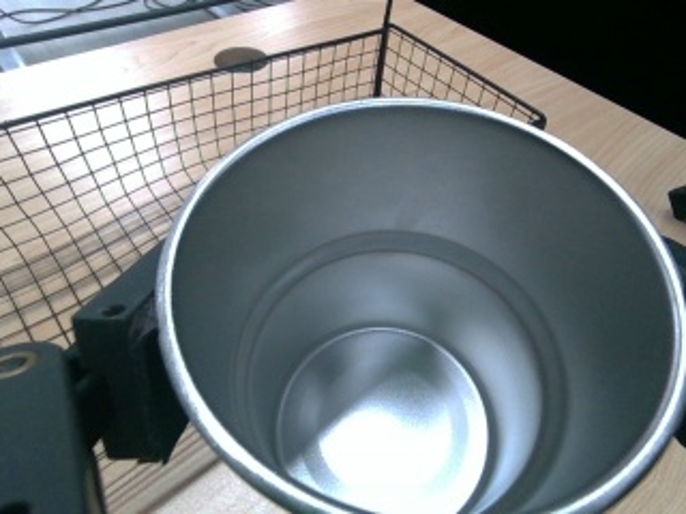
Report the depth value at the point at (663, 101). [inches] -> 25.7 inches.
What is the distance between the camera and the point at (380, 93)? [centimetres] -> 39.8 centimetres.
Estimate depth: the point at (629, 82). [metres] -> 0.669 metres.
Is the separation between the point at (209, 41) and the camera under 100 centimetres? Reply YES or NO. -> YES.
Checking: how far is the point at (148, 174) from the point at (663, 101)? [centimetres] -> 71.4 centimetres.
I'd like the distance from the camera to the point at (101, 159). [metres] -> 0.340 metres.
